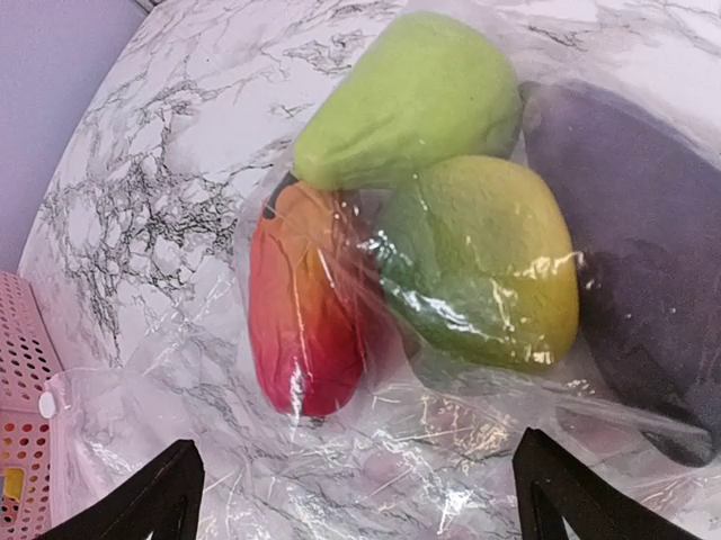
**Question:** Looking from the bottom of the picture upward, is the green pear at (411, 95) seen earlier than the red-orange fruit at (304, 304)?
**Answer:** no

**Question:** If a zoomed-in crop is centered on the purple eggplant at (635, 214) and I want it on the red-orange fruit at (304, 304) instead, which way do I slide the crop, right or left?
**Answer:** left

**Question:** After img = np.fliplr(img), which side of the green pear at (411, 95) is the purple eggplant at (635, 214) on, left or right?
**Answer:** left

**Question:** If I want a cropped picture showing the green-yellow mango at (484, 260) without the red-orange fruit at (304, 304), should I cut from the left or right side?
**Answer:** left

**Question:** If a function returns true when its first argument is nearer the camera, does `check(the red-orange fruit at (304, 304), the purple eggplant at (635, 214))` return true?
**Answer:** no

